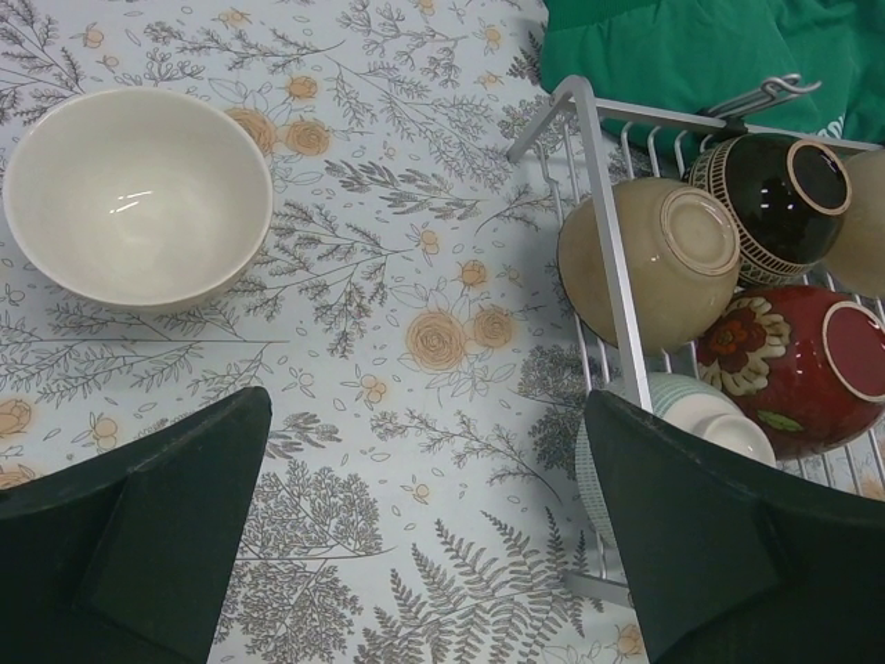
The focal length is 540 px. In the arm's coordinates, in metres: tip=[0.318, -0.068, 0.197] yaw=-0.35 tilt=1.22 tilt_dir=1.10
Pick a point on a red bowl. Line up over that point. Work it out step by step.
Red bowl: pixel (794, 353)
Going straight down, the gripper lands at: (334, 463)
Error right in the picture ~ 0.237 m
Error up in the picture ~ 0.058 m
Picture right, in the arm's axes = (cos(yaw), sin(yaw)) = (cos(-0.35), sin(-0.35)) = (0.939, -0.343)
Picture up, in the arm's axes = (-sin(yaw), cos(yaw)) = (0.343, 0.939)
Move = error right * picture right + error up * picture up = 0.237 * (0.939, -0.343) + 0.058 * (0.343, 0.939) = (0.242, -0.027) m
Target = tip + move = (0.318, -0.068) + (0.242, -0.027) = (0.560, -0.095) m
Length of the move = sqrt(0.242**2 + (-0.027)**2) = 0.244 m
Lined up before moving (within 0.02 m)? 0.244 >= 0.02, so no
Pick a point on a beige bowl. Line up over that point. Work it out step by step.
Beige bowl: pixel (855, 259)
Going straight down, the gripper lands at: (334, 463)
Error right in the picture ~ 0.355 m
Error up in the picture ~ 0.149 m
Picture right, in the arm's axes = (cos(yaw), sin(yaw)) = (cos(-0.35), sin(-0.35)) = (0.939, -0.343)
Picture up, in the arm's axes = (-sin(yaw), cos(yaw)) = (0.343, 0.939)
Move = error right * picture right + error up * picture up = 0.355 * (0.939, -0.343) + 0.149 * (0.343, 0.939) = (0.384, 0.018) m
Target = tip + move = (0.318, -0.068) + (0.384, 0.018) = (0.702, -0.050) m
Length of the move = sqrt(0.384**2 + 0.018**2) = 0.384 m
Lined up before moving (within 0.02 m)? 0.384 >= 0.02, so no
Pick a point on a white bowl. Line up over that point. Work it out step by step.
White bowl: pixel (140, 190)
Going straight down, the gripper lands at: (334, 463)
Error right in the picture ~ -0.124 m
Error up in the picture ~ 0.151 m
Picture right, in the arm's axes = (cos(yaw), sin(yaw)) = (cos(-0.35), sin(-0.35)) = (0.939, -0.343)
Picture up, in the arm's axes = (-sin(yaw), cos(yaw)) = (0.343, 0.939)
Move = error right * picture right + error up * picture up = -0.124 * (0.939, -0.343) + 0.151 * (0.343, 0.939) = (-0.065, 0.184) m
Target = tip + move = (0.318, -0.068) + (-0.065, 0.184) = (0.253, 0.116) m
Length of the move = sqrt((-0.065)**2 + 0.184**2) = 0.195 m
Lined up before moving (within 0.02 m)? 0.195 >= 0.02, so no
